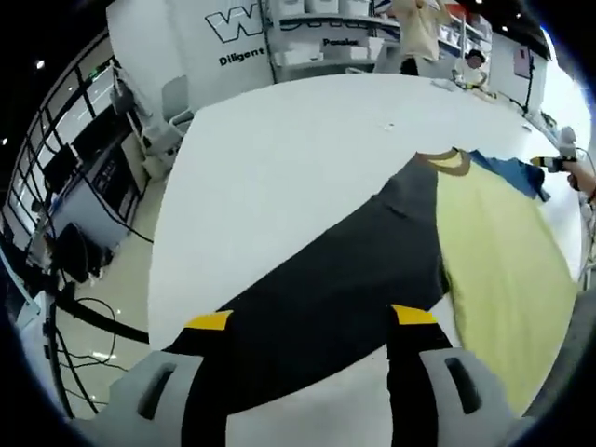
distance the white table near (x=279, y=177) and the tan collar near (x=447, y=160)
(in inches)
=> 11.5 inches
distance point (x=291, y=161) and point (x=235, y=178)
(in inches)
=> 3.7 inches
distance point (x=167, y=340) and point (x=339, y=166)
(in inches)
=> 12.8 inches
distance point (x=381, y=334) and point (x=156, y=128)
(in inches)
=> 91.3 inches
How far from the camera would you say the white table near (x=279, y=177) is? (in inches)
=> 11.1 inches
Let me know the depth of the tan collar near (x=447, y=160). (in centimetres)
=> 26.6 centimetres
